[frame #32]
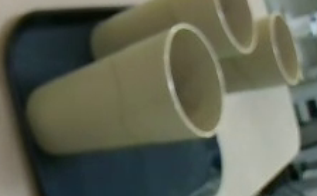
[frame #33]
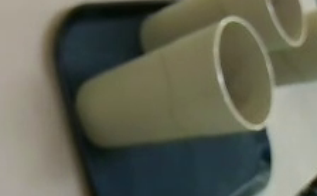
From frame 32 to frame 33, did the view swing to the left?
Yes

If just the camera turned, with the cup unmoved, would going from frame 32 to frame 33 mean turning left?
Yes

